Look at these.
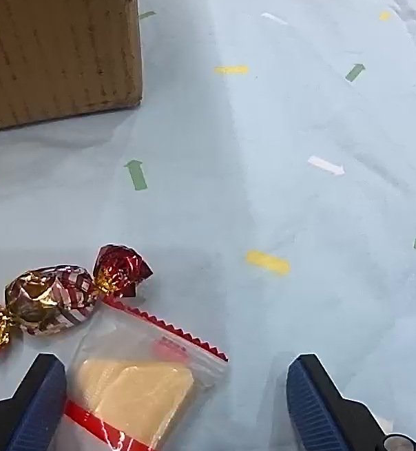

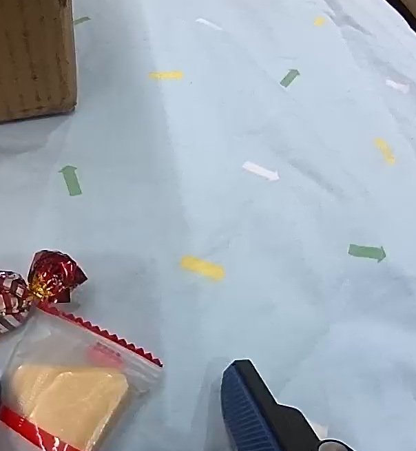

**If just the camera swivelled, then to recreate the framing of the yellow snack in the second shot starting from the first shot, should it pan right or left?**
right

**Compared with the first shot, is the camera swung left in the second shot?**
no

